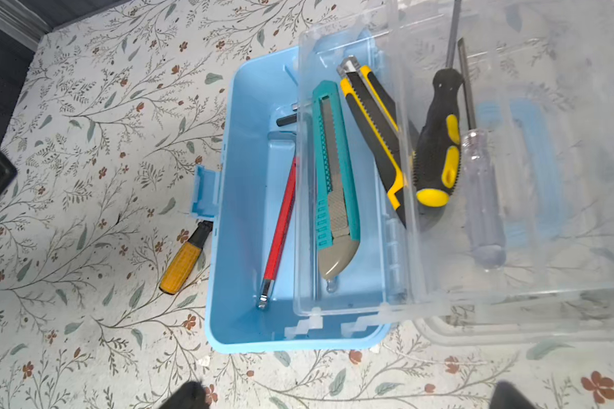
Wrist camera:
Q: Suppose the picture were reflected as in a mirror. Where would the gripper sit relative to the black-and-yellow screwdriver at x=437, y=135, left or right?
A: right
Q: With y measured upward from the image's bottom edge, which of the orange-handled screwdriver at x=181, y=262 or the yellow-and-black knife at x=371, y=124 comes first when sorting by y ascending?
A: the orange-handled screwdriver
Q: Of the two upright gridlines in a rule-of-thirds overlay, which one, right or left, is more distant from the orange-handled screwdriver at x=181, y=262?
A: right
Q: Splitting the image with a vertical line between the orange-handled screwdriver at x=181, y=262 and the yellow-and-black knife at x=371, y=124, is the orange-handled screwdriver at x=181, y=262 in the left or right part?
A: left
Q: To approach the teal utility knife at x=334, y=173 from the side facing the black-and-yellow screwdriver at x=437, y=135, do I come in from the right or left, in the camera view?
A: right
